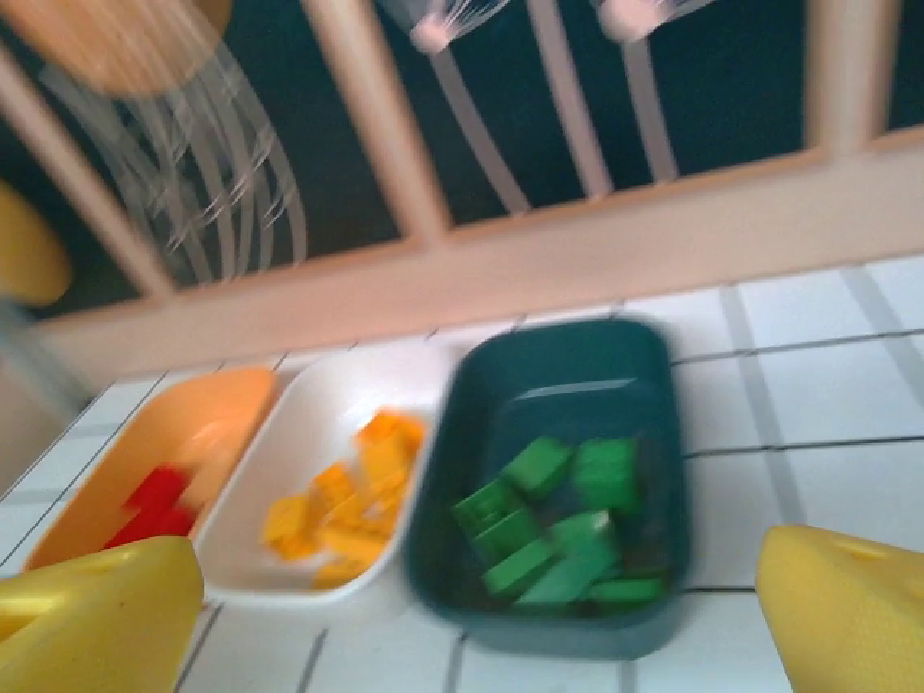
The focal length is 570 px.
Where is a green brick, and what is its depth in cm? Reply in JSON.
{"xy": [537, 469], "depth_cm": 40.8}
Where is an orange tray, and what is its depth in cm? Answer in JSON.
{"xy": [197, 426], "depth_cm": 59.8}
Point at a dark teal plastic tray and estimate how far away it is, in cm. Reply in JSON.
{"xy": [575, 383], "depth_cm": 47.4}
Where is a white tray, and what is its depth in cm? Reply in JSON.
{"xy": [328, 403], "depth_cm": 53.4}
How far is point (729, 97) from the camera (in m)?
0.429
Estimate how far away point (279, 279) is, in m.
0.628
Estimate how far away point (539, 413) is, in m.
0.471
